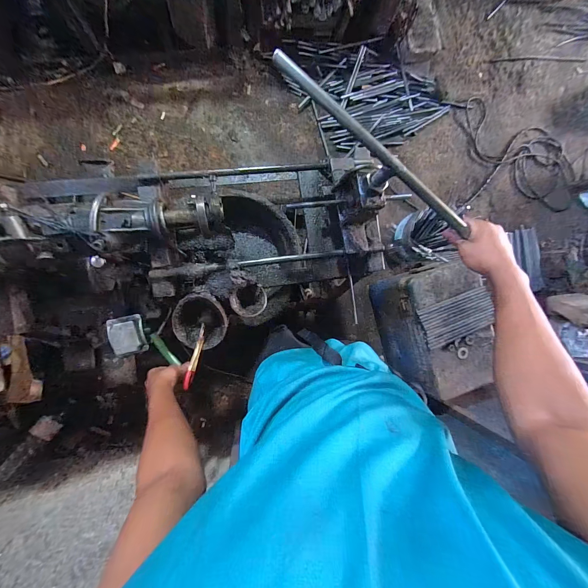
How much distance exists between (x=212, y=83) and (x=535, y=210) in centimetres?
182.9

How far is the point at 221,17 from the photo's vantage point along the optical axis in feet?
3.878

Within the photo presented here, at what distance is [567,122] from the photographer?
5.284ft

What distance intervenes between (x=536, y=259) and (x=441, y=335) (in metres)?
0.948

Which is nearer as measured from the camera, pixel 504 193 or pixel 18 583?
pixel 18 583

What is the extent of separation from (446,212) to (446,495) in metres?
0.425

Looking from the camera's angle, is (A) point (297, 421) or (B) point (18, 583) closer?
(A) point (297, 421)

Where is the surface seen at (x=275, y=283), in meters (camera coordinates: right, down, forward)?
(-0.048, -0.028, 0.721)

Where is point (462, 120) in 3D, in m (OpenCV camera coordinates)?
(0.921, -0.948, 1.519)

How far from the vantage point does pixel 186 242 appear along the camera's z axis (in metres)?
0.723

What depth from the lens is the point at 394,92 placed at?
1.415 metres

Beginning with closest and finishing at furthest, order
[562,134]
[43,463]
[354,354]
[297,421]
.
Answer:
[297,421] < [354,354] < [43,463] < [562,134]

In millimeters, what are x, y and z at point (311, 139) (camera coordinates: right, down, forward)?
(87, -773, 1385)

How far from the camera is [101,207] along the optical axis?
51.5cm

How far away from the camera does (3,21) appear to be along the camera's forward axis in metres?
1.093

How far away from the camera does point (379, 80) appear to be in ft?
4.643

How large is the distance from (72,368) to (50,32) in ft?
4.558

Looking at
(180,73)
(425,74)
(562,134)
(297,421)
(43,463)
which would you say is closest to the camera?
(297,421)

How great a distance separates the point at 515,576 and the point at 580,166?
2.312m

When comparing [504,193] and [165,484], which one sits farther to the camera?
[504,193]

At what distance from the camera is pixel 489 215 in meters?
1.518

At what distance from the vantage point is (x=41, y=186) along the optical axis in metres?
0.643

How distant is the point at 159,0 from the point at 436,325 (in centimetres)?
169.8
